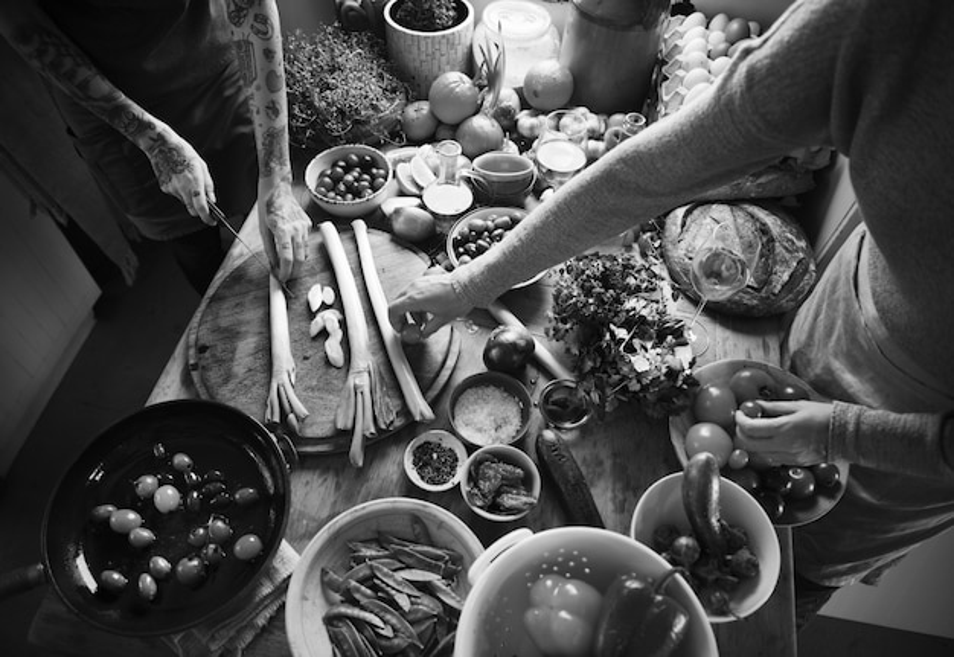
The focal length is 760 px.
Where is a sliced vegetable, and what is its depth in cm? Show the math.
Location: (363, 368)
Edge pixels: (329, 221), (363, 462)
Size in the image = sqrt((363 - 329)^2 + (462 - 221)^2) = 243 px
Physical size: about 34.2 cm
Depth = focal length * physical size / size in the image = 760 * 34.2 / 243 = 107.0 cm
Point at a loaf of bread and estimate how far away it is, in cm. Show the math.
Location: (752, 232)
Edge pixels: (663, 224), (814, 281)
Size in the image = sqrt((814 - 663)^2 + (281 - 224)^2) = 161 px
Physical size: about 25.9 cm
Depth = focal length * physical size / size in the image = 760 * 25.9 / 161 = 122.3 cm
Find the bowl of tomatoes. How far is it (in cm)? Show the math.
Location: (752, 468)
Edge pixels: (695, 372), (822, 515)
Size in the image = sqrt((822 - 695)^2 + (515 - 372)^2) = 191 px
Physical size: about 24.9 cm
Depth = focal length * physical size / size in the image = 760 * 24.9 / 191 = 99.1 cm
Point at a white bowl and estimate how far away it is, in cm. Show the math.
Location: (733, 514)
Edge pixels: (649, 487), (777, 578)
Size in the image = sqrt((777 - 649)^2 + (578 - 487)^2) = 157 px
Physical size: about 18.5 cm
Depth = focal length * physical size / size in the image = 760 * 18.5 / 157 = 89.6 cm
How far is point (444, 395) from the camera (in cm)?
111.2
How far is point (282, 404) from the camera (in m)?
1.07
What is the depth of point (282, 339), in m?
1.13
